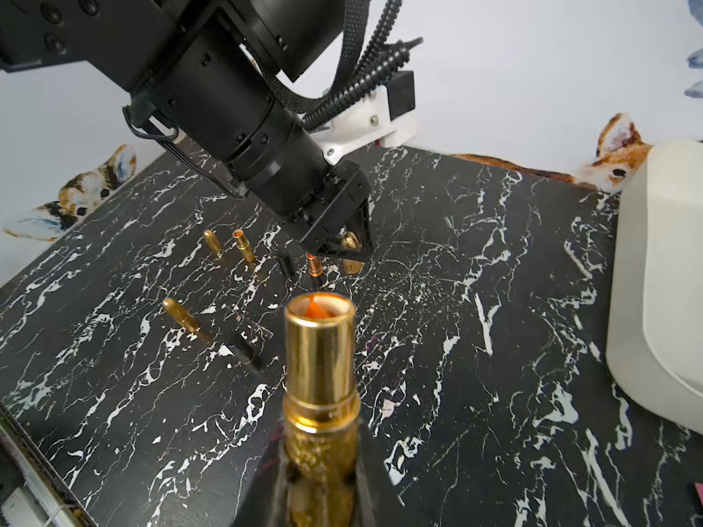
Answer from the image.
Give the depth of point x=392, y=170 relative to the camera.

Approx. 0.576 m

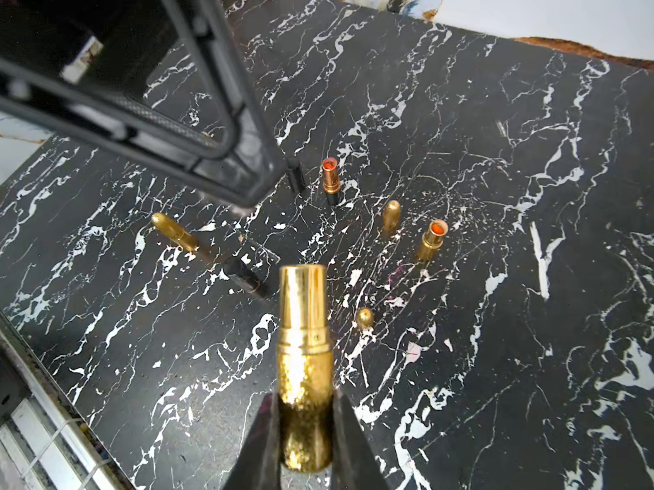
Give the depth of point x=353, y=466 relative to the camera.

Approx. 0.063 m

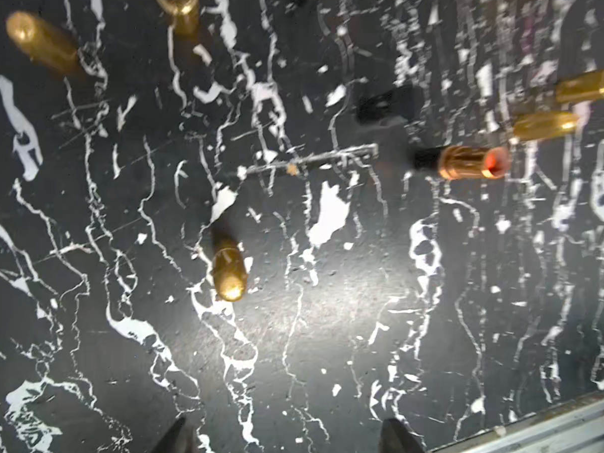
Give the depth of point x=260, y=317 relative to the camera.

Approx. 0.237 m

